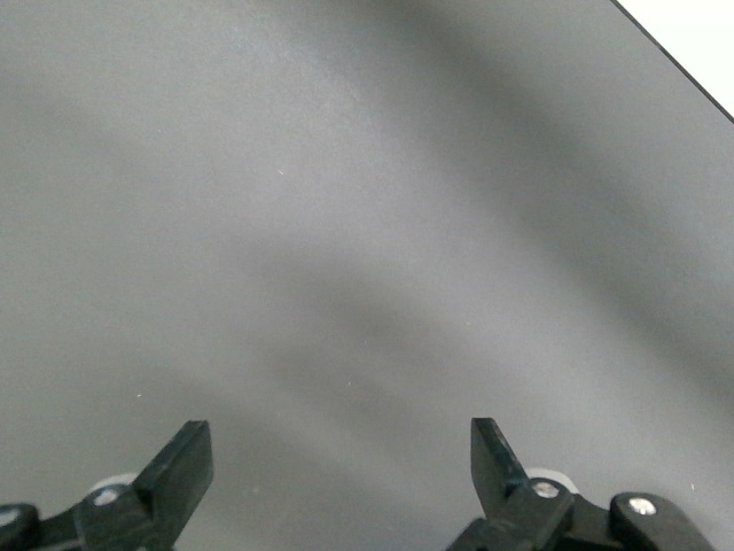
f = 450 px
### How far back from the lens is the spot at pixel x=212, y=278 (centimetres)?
42.1 cm

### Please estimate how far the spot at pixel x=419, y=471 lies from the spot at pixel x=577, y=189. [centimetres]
33.4 cm

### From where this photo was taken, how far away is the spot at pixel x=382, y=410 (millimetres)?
464 mm

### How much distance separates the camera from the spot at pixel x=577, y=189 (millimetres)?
422 mm

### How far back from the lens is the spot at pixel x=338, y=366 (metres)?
0.450 m

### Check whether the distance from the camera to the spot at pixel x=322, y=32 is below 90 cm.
Yep

